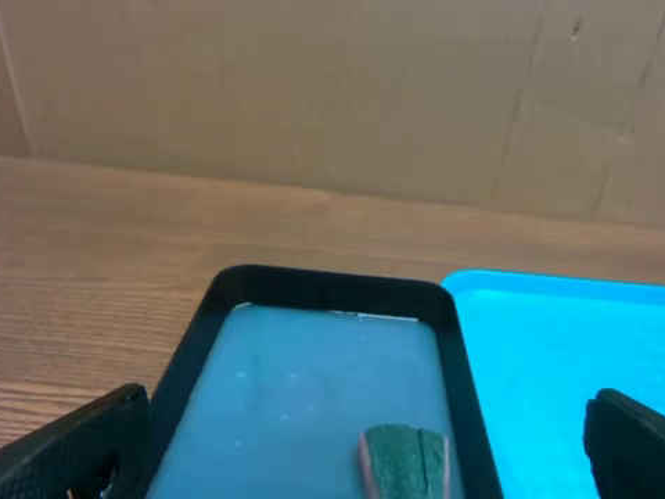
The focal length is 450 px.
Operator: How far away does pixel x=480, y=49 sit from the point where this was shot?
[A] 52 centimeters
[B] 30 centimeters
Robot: A
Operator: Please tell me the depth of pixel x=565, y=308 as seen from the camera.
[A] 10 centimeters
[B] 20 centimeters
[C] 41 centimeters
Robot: C
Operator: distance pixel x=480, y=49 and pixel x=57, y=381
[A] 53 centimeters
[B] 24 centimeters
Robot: A
